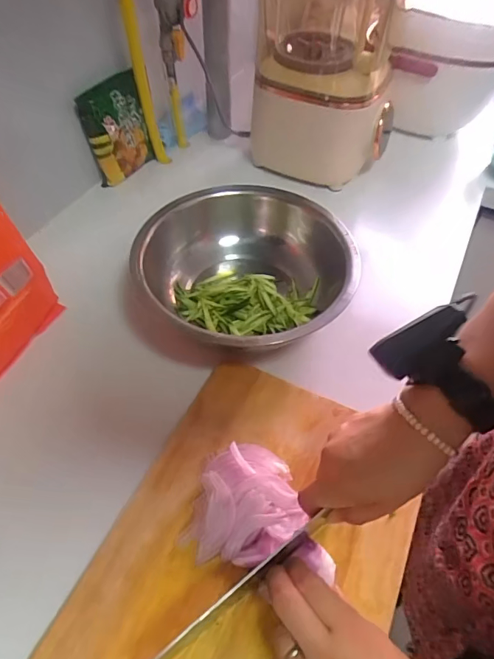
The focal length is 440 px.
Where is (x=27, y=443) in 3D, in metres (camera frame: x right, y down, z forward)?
(-0.259, 0.135, 0.518)

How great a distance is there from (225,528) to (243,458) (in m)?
0.07

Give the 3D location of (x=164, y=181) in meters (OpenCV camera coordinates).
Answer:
(-0.157, -0.280, 0.828)

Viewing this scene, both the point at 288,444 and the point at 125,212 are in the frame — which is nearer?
the point at 288,444

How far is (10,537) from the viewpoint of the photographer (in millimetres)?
502

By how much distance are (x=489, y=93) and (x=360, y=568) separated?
0.92m

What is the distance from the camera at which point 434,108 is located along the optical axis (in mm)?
873

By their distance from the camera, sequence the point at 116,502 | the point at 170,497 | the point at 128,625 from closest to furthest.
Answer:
the point at 128,625 → the point at 170,497 → the point at 116,502

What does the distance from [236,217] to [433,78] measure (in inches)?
19.66

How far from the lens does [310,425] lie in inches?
18.96

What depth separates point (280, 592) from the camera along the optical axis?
0.32 meters

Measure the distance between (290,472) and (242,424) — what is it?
73 mm

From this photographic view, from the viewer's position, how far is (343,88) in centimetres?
69.5

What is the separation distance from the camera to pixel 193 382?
0.57 meters

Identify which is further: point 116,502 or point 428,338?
point 116,502

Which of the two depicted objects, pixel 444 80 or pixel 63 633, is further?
pixel 444 80

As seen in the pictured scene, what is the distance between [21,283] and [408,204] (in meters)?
0.95

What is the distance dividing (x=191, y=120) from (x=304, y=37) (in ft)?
1.38

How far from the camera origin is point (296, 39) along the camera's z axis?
0.69 metres

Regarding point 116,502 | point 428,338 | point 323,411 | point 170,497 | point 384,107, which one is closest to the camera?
point 428,338

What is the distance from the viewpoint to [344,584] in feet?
1.27

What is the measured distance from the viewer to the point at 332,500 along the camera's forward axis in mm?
345

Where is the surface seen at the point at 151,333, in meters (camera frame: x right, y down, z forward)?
(-0.118, 0.005, 0.540)
